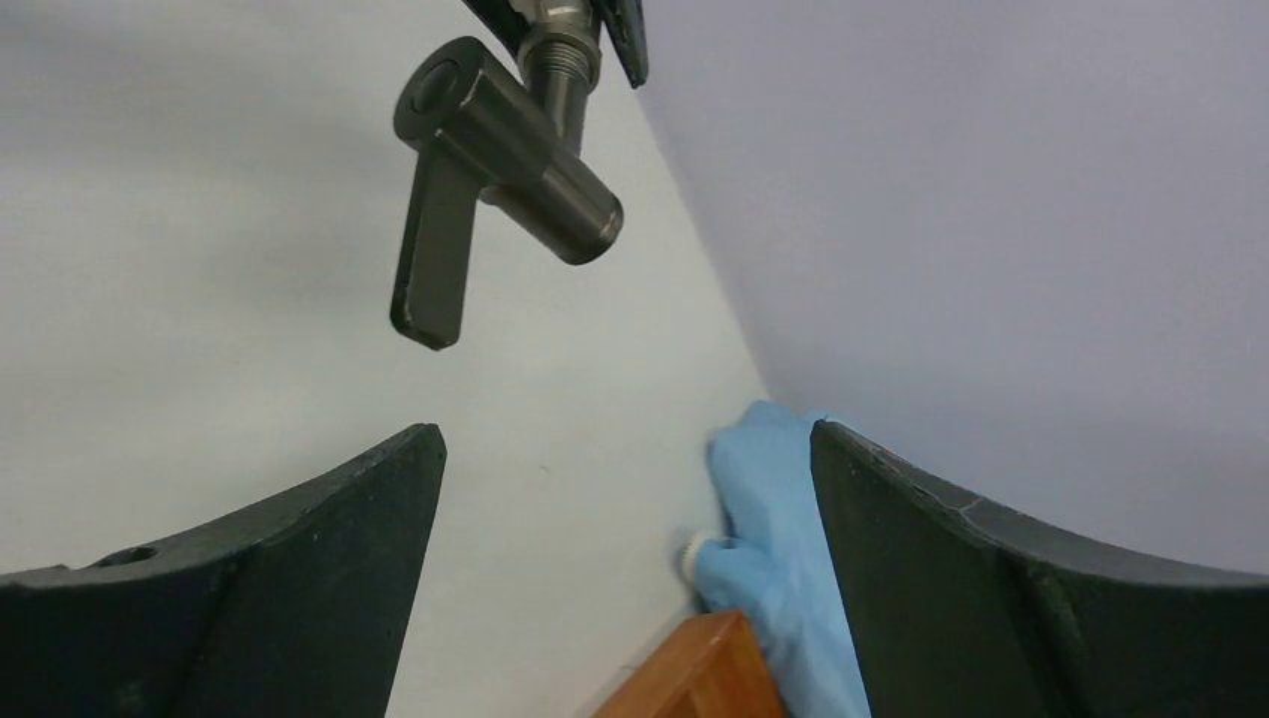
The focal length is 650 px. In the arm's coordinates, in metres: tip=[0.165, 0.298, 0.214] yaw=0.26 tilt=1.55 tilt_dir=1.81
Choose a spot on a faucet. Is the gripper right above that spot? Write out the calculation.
Faucet: pixel (491, 127)
Going straight down, the gripper lands at: (244, 609)
Gap right in the picture ≈ -0.053 m, after correcting for the viewing angle (in raw pixels, the point is right of the landing spot)
Gap up in the picture ≈ 0.058 m
Picture right, in the arm's axes = (cos(yaw), sin(yaw)) = (cos(0.26), sin(0.26)) = (0.966, 0.257)
Picture up, in the arm's axes = (-sin(yaw), cos(yaw)) = (-0.257, 0.966)
Move = gap right * picture right + gap up * picture up = -0.053 * (0.966, 0.257) + 0.058 * (-0.257, 0.966) = (-0.066, 0.042) m
New position = tip + move = (0.165, 0.298) + (-0.066, 0.042) = (0.099, 0.340) m
Distance to move = sqrt((-0.066)^2 + 0.042^2) = 0.078 m
Lined up (within 0.02 m)? 0.078 >= 0.02, so no
